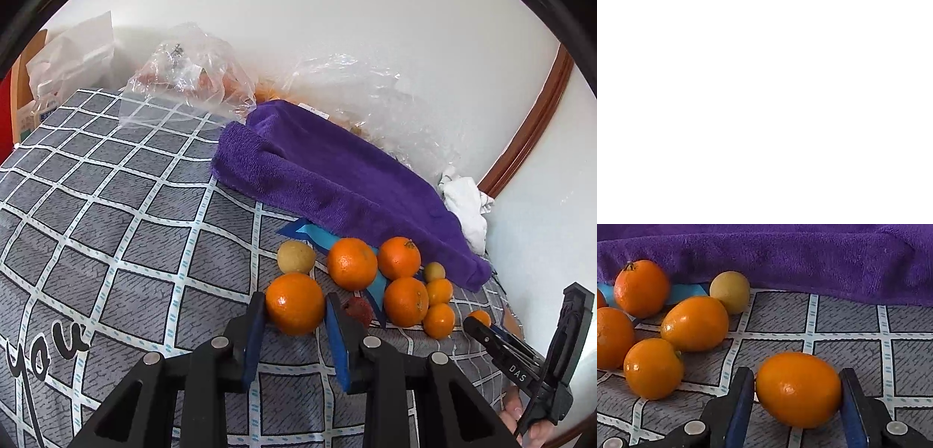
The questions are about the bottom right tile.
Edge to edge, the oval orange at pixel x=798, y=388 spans three centimetres.
